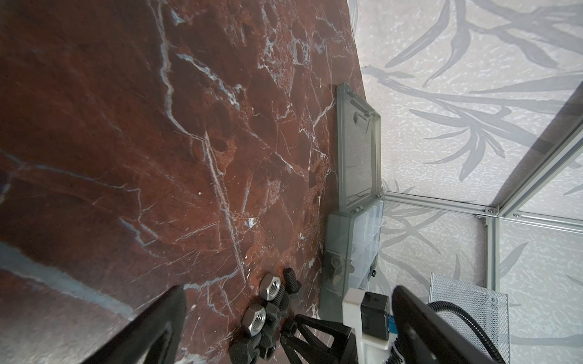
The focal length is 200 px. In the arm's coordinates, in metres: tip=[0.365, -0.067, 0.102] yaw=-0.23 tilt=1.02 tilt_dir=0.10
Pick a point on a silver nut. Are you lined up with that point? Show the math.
Silver nut: at (256, 315)
Going straight down, the gripper lands at: (178, 245)
Error right in the image ≈ 0.064 m
Error up in the image ≈ -0.096 m
Image right, in the arm's axes = (cos(yaw), sin(yaw)) = (cos(-0.23), sin(-0.23)) = (0.974, -0.228)
Image up, in the arm's axes = (-sin(yaw), cos(yaw)) = (0.228, 0.974)
Move = error right · image right + error up · image up = 0.064 · (0.974, -0.228) + (-0.096) · (0.228, 0.974) = (0.040, -0.108) m
Target = tip + move = (0.365, -0.067) + (0.040, -0.108) = (0.405, -0.175) m
Length of the move = √(0.040² + (-0.108)²) = 0.115 m
Lined up (within 0.02 m)? 0.115 ≥ 0.02, so no
